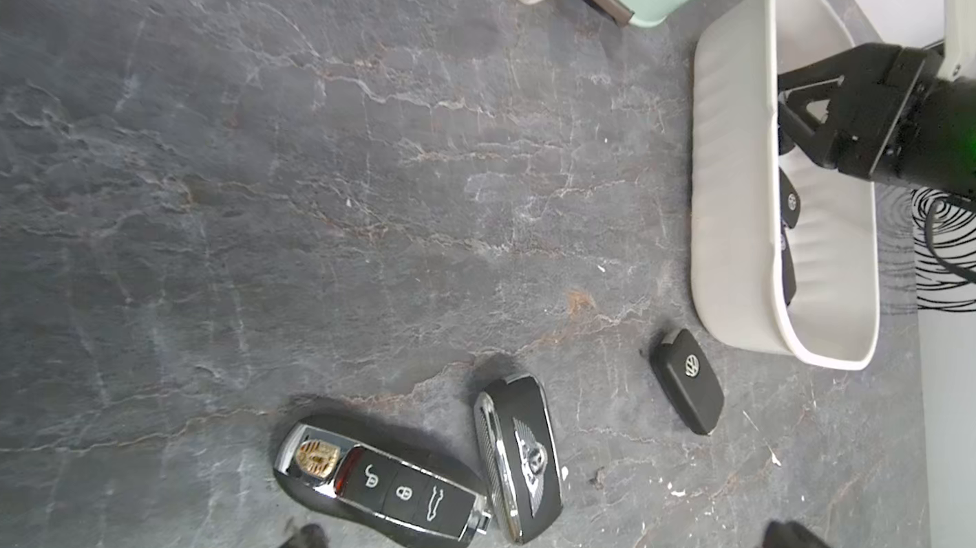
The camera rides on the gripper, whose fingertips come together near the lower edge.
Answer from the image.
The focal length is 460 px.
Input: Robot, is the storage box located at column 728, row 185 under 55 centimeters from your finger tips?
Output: yep
